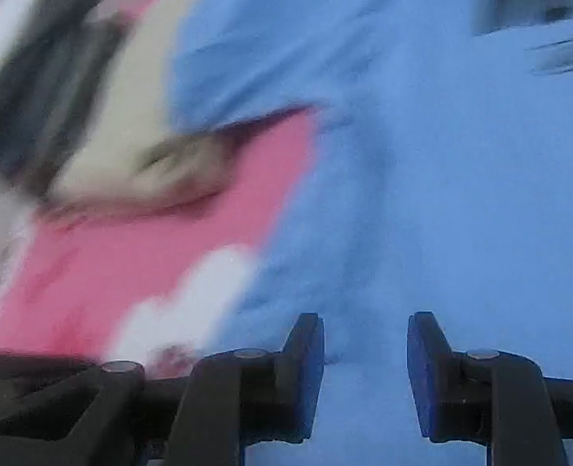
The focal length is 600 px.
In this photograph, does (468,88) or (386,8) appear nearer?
(468,88)

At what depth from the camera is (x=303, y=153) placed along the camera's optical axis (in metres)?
0.394

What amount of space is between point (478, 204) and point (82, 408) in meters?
0.214

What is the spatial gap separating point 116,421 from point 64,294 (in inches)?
21.69

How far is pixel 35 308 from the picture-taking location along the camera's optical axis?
2.104 ft

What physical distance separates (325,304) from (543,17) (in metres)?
0.191

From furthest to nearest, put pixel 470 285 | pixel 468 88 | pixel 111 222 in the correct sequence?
pixel 111 222, pixel 468 88, pixel 470 285

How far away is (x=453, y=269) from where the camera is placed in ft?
0.831

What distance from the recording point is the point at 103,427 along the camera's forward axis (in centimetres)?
7.4

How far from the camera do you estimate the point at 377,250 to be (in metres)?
0.292

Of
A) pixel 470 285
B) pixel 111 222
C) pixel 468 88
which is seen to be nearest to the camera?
pixel 470 285

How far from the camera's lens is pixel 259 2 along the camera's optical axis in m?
0.423

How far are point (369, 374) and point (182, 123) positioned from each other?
0.241m

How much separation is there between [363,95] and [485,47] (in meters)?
0.083

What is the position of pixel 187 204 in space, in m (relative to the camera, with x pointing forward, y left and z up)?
(0.473, 0.079, 0.022)

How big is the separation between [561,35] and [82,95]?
53.1cm

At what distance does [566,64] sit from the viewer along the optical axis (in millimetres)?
254

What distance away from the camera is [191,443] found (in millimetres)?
72

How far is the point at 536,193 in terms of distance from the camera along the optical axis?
237 mm

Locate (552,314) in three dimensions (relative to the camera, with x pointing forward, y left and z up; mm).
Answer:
(209, -100, -32)

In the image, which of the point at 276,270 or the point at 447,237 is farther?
the point at 276,270

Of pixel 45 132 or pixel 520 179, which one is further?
pixel 45 132

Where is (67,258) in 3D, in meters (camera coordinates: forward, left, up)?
(0.628, 0.242, -0.031)
